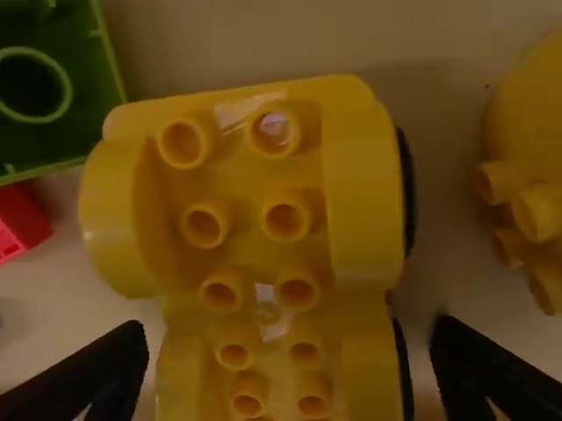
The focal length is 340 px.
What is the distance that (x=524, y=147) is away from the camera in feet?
0.215

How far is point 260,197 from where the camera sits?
0.213 ft

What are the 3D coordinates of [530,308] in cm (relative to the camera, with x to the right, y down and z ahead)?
(6.3, 2.5, 8.9)

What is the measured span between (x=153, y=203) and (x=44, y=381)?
0.037 metres

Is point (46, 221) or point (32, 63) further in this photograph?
point (46, 221)

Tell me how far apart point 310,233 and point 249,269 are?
0.050ft

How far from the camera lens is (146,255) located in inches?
2.43

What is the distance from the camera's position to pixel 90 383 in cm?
7.0

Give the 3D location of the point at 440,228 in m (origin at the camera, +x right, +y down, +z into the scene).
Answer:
(0.038, 0.004, 0.086)

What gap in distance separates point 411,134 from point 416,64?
0.015 m

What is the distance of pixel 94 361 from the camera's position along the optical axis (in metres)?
0.071

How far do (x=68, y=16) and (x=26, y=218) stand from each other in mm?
53

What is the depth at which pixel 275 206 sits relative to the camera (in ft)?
0.208

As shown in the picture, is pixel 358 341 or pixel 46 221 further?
pixel 46 221

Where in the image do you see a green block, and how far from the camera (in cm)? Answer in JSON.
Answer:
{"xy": [66, 132], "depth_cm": 7.3}

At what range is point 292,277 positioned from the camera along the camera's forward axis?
0.217 ft

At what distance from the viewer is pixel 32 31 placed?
0.068m
